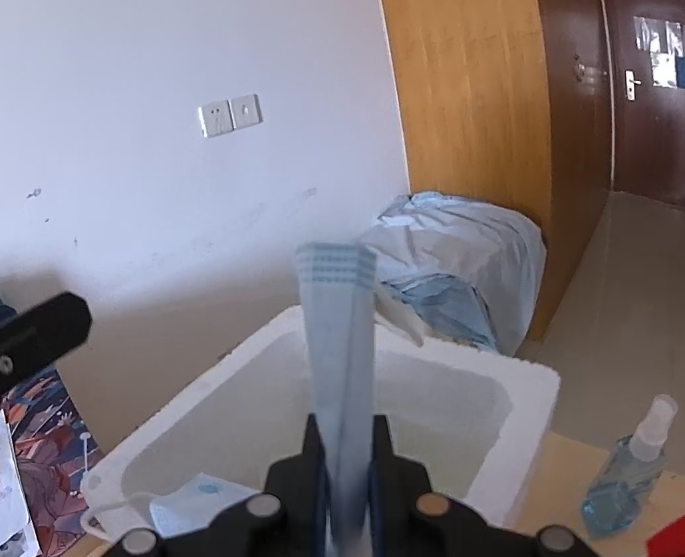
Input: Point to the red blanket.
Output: Can't see any red blanket
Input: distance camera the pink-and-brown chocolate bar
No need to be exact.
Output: No pink-and-brown chocolate bar in this image
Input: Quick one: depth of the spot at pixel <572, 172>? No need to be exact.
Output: About 149 centimetres
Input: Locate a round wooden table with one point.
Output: Not in view
